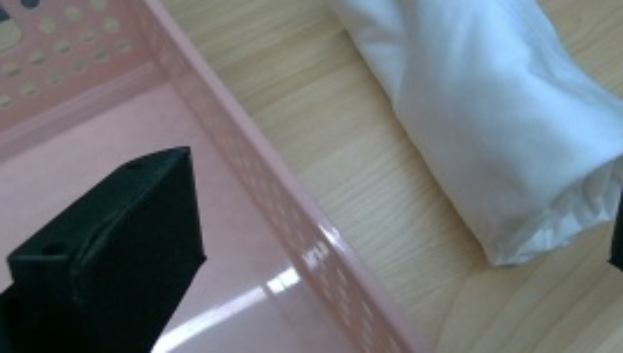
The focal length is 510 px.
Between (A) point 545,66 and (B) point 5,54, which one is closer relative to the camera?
(A) point 545,66

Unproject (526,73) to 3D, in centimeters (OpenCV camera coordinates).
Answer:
(8.2, -4.0, 18.4)

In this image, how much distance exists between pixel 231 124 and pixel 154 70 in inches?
5.63

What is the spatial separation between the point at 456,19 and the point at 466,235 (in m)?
0.11

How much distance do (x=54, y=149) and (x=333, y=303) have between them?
0.20m

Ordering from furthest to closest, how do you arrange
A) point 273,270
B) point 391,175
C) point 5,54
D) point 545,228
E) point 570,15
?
point 570,15
point 5,54
point 391,175
point 273,270
point 545,228

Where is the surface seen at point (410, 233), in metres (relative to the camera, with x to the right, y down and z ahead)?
(0.051, 0.029, 0.256)

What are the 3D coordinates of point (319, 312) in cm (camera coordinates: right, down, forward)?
(0.4, 6.4, 23.8)

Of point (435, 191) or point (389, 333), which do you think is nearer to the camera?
point (389, 333)

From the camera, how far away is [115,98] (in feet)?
1.09

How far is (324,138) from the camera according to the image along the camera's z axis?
295 millimetres

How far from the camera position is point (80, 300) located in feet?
0.22

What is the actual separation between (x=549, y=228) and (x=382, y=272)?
0.08m

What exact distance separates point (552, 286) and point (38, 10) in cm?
30.7

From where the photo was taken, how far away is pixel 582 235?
24.1 cm

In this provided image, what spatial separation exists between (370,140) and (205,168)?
0.10 m

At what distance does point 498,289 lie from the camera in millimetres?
234

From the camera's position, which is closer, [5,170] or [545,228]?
[545,228]

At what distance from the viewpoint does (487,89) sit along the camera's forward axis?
19.4cm

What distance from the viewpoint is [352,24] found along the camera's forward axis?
0.984 feet

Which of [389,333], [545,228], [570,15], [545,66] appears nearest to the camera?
[389,333]

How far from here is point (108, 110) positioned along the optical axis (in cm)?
32.7

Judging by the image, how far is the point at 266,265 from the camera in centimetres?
25.5
